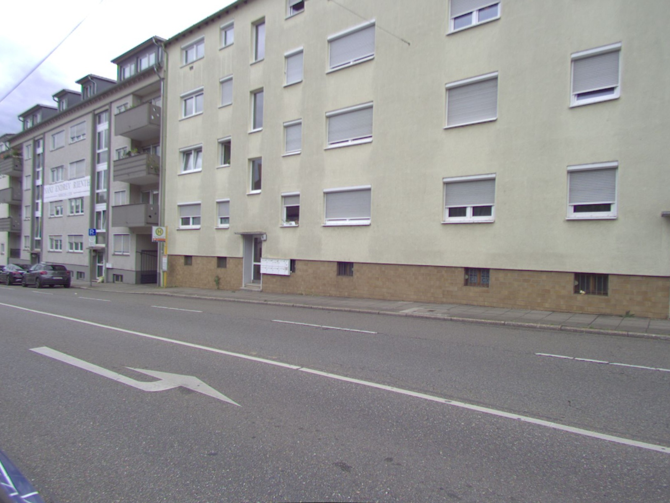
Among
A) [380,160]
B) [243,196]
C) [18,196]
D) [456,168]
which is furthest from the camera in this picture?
[18,196]

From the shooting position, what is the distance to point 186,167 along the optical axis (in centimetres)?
2321

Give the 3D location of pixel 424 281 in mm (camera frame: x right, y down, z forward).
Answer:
(2905, 943, 13601)

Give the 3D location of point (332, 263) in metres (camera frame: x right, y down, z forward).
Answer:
(-0.10, 0.46, 15.96)

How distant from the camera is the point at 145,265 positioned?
26.1 metres

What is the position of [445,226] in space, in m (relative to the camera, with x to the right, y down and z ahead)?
(3.45, -0.77, 13.14)

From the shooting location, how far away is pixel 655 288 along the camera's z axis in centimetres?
999

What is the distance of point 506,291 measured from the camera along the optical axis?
12.1m

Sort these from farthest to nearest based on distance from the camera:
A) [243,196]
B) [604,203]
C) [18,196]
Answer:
[18,196] > [243,196] > [604,203]

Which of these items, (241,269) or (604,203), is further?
(241,269)

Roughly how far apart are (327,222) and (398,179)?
136 inches

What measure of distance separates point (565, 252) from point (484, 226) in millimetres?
2217

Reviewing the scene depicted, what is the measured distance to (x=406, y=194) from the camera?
14.0 metres

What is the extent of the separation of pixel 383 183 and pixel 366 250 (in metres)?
2.35

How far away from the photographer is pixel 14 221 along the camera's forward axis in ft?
127

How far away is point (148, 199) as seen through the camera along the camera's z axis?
27.1 m

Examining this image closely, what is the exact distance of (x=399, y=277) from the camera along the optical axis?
558 inches

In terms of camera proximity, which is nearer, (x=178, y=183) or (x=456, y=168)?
(x=456, y=168)

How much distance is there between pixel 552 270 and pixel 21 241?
47.9 metres

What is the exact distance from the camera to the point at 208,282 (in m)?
20.8

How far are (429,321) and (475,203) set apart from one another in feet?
13.8

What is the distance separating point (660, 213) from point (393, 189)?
7184 millimetres

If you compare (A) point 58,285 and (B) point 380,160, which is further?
(A) point 58,285
